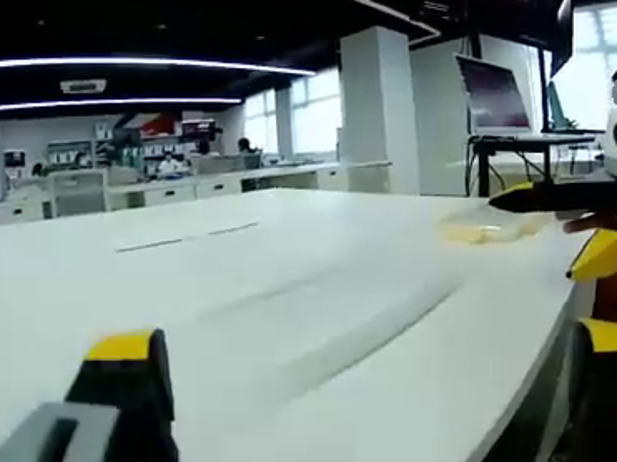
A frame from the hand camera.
Prompt: Depth of pixel 381,198 from the viewer? Tell me briefly.
Response: 919 mm from the camera.

Prompt: checking depth order, pixel 361,176 or pixel 501,233 nearer the camera? Answer in a sentence.
Response: Pixel 501,233 is the nearer one.

Prompt: What is the distance between the camera and pixel 208,57? Tell me briefly.
Response: Depth: 4853 mm.

Prompt: Estimate how far from the lens pixel 466,25 is. Answer in a sentence.
Response: It's about 776 mm away.

Prompt: Estimate depth: pixel 386,176. Tell me briefly.
Response: Looks like 4271 mm.

